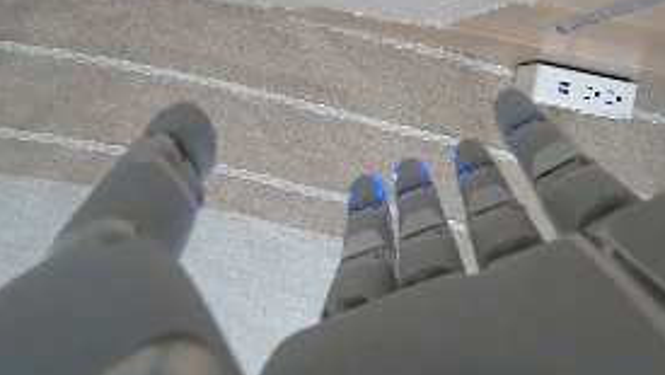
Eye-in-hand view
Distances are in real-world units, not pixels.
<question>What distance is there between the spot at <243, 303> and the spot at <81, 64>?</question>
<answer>37.2 cm</answer>
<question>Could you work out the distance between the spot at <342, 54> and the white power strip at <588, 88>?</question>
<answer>32.9 cm</answer>
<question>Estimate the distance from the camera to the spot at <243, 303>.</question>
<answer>78.9 cm</answer>
